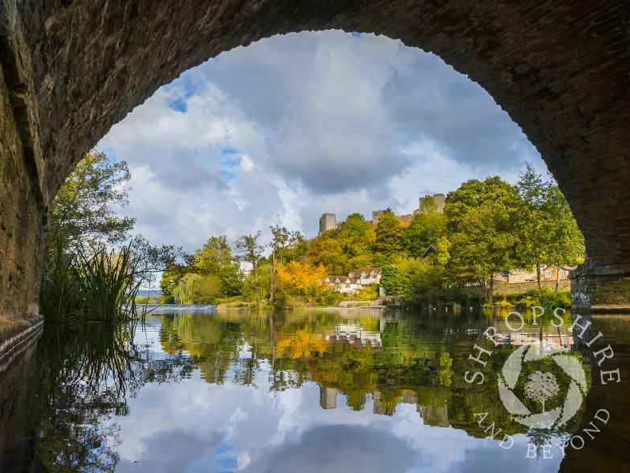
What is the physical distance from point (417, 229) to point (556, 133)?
48128 millimetres

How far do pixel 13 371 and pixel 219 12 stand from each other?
2863 mm

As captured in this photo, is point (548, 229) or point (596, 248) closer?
point (596, 248)

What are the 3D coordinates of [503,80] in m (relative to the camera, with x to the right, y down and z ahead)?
(2.63, -2.17, 5.75)

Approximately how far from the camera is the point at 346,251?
193 ft

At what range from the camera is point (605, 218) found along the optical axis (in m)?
6.18

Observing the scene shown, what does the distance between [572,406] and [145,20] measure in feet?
9.32

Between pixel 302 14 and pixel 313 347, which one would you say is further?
pixel 302 14

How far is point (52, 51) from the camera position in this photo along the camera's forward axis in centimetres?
185

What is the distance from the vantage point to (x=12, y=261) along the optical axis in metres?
2.48

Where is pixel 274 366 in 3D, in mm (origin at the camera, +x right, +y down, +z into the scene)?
(-248, 794, 2521)

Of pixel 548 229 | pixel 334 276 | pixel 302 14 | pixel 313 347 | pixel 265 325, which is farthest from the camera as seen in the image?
pixel 334 276

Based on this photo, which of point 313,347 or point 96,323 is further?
point 96,323

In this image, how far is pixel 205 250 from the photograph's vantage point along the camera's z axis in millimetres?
40262

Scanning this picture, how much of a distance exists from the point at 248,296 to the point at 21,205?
27.4 m

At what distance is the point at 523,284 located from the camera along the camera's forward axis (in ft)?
85.4

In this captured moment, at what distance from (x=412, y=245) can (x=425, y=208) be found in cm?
1221

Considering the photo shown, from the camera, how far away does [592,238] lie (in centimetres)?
654

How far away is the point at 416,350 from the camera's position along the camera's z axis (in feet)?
11.0

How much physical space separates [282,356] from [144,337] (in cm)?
228

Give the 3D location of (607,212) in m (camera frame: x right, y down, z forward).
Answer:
(4.35, -0.36, 6.13)

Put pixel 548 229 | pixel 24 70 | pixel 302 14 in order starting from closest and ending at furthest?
pixel 24 70, pixel 302 14, pixel 548 229

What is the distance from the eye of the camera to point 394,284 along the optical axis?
1456 inches
